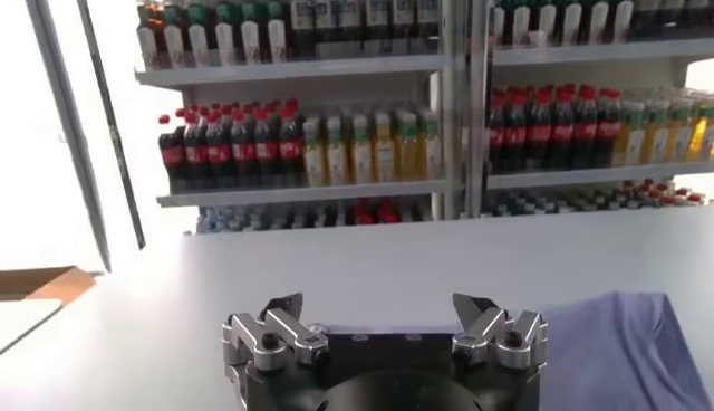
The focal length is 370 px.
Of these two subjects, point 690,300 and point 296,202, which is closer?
point 690,300

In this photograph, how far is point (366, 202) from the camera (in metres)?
1.305

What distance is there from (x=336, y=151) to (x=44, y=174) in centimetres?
158.3

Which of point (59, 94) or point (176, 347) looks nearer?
point (176, 347)

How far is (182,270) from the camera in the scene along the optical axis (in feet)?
1.650

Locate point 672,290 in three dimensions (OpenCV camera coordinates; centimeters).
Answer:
(33.9, 8.9, 39.4)

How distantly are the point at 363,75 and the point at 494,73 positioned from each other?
493 millimetres

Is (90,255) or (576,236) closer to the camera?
(576,236)

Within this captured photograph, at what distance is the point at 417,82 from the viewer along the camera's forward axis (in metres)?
1.356

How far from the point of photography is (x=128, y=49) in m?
1.519

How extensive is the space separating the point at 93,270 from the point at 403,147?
181.3 cm

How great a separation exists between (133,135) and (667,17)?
2.018 m

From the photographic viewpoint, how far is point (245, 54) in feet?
3.425

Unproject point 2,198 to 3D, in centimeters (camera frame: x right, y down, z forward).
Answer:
(-173.4, -5.1, 176.3)

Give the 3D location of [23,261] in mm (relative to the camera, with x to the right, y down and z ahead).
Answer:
(-1741, 274, 1879)

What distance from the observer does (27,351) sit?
36.1 centimetres

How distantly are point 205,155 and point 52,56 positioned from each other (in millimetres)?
1100

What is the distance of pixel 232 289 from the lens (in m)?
0.448

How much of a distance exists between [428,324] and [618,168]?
3.524 feet

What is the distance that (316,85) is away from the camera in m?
1.353

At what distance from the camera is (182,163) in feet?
3.630

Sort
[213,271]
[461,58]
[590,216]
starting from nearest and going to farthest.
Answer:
[213,271], [590,216], [461,58]

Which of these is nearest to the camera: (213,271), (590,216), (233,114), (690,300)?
(690,300)
